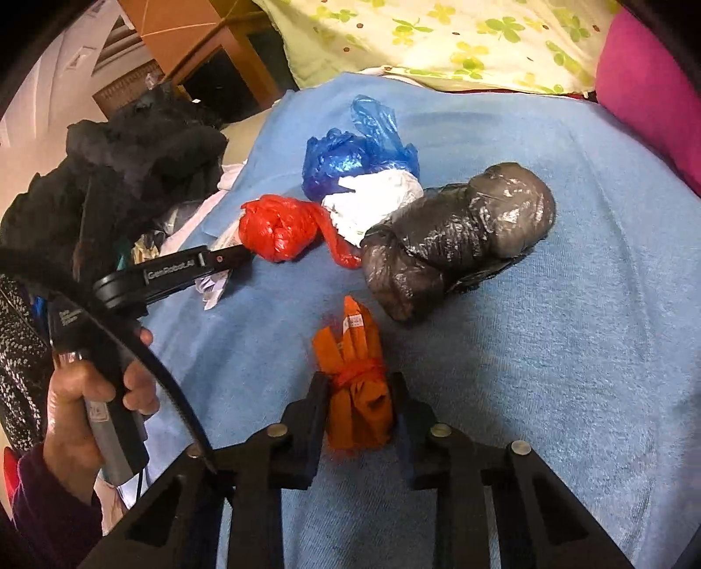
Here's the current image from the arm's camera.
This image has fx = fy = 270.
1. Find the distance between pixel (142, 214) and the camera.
Maybe 0.400 m.
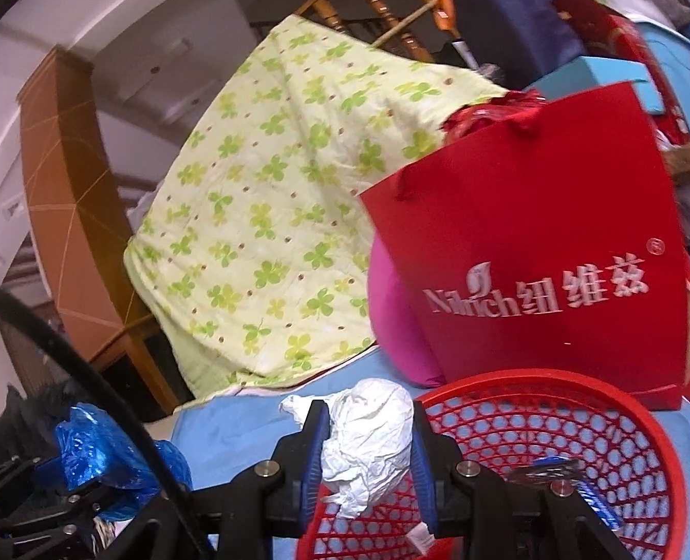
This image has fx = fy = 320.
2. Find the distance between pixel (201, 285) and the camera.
Maybe 1.149 m.
